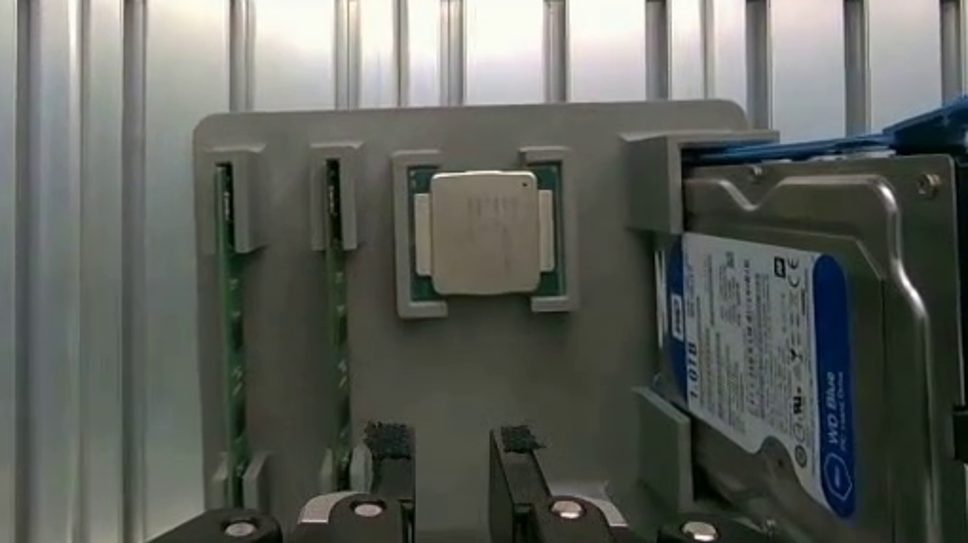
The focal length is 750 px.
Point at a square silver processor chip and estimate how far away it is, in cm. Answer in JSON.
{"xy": [483, 211], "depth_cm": 26.3}
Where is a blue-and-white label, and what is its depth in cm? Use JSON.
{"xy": [756, 340], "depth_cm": 20.1}
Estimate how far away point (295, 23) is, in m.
0.283
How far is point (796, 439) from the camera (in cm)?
18.3
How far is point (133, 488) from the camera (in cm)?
27.6
